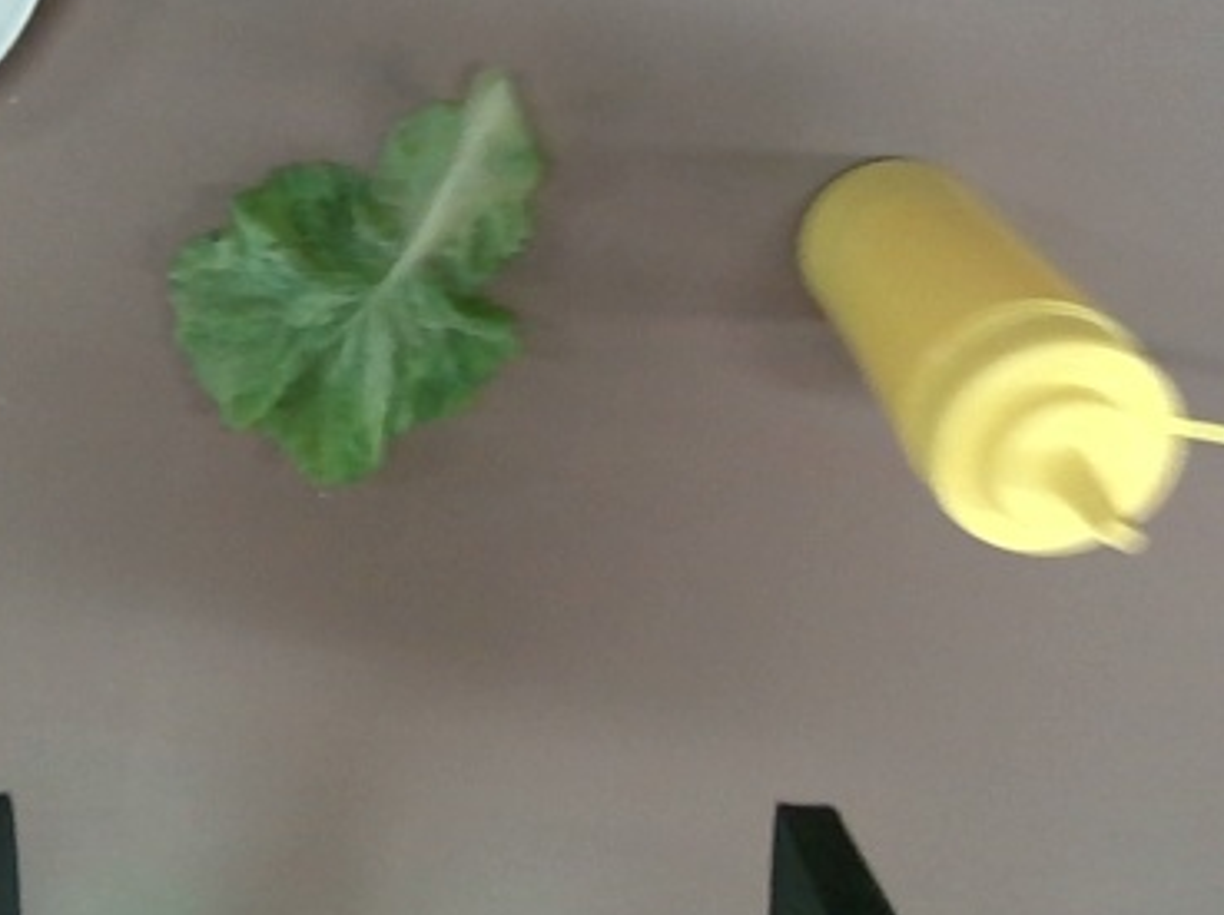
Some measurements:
> Against the green lettuce leaf seen at (340, 323), is the yellow squeeze bottle seen at (1049, 432) nearer to or farther from the camera? Reply closer or farther.
Closer.
> is the green lettuce leaf seen at (340, 323) less than 0.2 m across
Answer yes or no.
Yes.
> Which side of the image would the green lettuce leaf seen at (340, 323) move toward on its way to the yellow squeeze bottle seen at (1049, 432), the left or the right?
Right.
